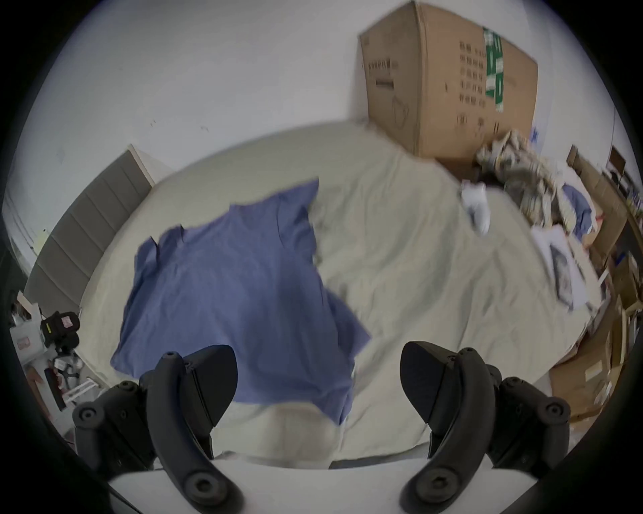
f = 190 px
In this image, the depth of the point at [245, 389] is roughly 206 millimeters.
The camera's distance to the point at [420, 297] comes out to 256 millimeters.
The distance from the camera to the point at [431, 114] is 376 millimeters.
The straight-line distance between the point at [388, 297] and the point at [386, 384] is 124 millimeters.
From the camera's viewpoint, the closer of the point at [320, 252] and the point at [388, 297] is the point at [388, 297].
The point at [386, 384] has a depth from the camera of 193 millimeters.
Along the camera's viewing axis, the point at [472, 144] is 426 millimeters out.
